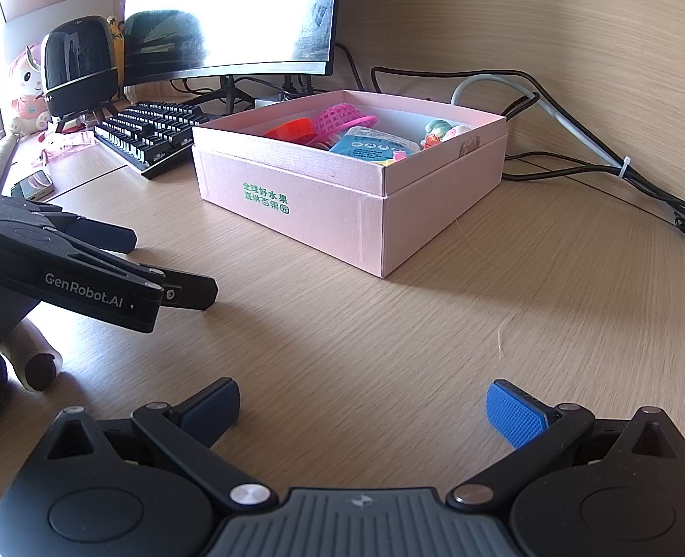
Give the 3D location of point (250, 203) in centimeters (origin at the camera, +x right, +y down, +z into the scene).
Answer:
(-6.7, -5.4, 26.4)

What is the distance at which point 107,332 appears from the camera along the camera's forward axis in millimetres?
185

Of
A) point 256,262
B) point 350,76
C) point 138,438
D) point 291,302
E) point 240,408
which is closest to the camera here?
point 138,438

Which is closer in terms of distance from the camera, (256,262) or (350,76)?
(256,262)

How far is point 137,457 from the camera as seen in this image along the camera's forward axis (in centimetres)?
7.4

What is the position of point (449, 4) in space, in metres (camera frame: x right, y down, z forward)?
(0.122, -0.329, 0.351)

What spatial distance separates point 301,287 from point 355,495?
16.0 cm

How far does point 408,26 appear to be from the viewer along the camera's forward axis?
15.98 inches

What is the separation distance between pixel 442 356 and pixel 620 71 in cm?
34.2

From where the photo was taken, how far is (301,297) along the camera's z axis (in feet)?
0.671

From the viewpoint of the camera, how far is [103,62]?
65.6cm

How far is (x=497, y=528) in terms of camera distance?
0.045 m

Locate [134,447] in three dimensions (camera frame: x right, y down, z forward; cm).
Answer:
(-5.0, 3.9, 7.3)

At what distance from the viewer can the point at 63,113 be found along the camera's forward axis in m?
0.635

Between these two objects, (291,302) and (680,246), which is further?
(680,246)

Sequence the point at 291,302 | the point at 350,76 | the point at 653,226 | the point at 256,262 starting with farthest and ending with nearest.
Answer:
the point at 350,76 → the point at 653,226 → the point at 256,262 → the point at 291,302

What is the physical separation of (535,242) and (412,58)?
0.320 metres

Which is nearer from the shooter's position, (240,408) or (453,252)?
(240,408)

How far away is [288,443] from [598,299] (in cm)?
19.3

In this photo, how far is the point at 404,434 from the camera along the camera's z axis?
0.445ft

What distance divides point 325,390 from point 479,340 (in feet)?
0.256

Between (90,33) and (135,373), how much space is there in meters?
0.913

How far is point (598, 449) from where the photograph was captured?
68 millimetres
